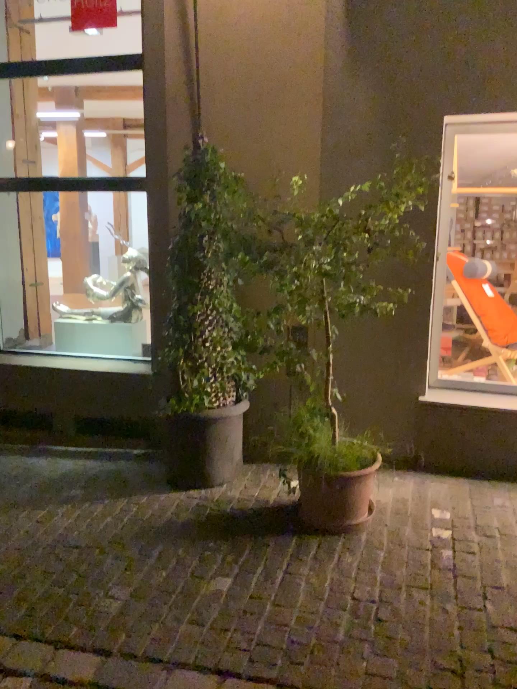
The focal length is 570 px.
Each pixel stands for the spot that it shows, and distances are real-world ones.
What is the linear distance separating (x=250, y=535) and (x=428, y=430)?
4.72 ft

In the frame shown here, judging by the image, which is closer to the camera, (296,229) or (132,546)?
(296,229)

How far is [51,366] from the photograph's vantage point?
14.6ft

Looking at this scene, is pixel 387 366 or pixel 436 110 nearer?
pixel 436 110

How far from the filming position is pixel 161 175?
401 centimetres

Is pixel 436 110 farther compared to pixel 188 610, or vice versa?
pixel 436 110

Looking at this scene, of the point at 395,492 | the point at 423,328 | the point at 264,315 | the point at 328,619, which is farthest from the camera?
the point at 423,328

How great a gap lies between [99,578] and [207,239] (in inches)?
74.8

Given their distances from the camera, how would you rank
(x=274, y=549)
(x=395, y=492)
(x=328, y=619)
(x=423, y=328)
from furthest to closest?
(x=423, y=328) → (x=395, y=492) → (x=274, y=549) → (x=328, y=619)

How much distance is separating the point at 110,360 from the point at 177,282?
1.29 meters

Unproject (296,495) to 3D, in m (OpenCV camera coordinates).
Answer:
(0.21, 0.85, 3.07)

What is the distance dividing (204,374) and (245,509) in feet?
2.73

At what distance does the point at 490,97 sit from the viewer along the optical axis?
3.40 meters

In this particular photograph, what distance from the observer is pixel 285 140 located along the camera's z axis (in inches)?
148

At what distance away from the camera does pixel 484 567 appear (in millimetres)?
2697

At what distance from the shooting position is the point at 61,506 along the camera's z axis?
3.40m

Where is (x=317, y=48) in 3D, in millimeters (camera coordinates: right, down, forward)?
(381, -1821, 3619)

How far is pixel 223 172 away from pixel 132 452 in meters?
2.11

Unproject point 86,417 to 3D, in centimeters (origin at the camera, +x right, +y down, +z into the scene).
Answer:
(-135, 63, 451)

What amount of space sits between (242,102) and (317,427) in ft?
7.27

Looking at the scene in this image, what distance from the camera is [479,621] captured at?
2346mm

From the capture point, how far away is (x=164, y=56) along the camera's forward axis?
3842 millimetres

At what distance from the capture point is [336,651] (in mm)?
2180
